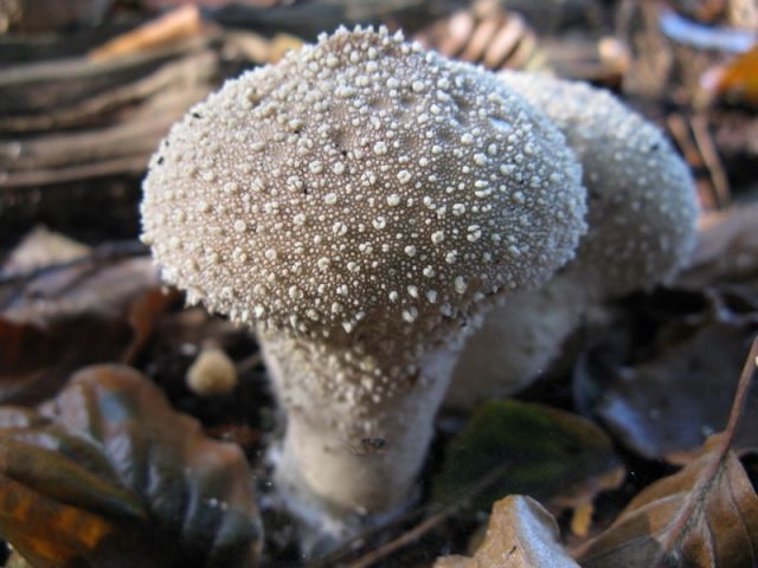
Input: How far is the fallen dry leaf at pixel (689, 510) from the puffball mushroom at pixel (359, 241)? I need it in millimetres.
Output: 46
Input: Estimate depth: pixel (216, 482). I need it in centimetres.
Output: 13
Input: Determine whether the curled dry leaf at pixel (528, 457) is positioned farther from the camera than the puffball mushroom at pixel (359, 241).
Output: yes
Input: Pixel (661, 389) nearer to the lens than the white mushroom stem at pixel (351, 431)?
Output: no
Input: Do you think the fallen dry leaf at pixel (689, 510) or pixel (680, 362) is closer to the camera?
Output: fallen dry leaf at pixel (689, 510)
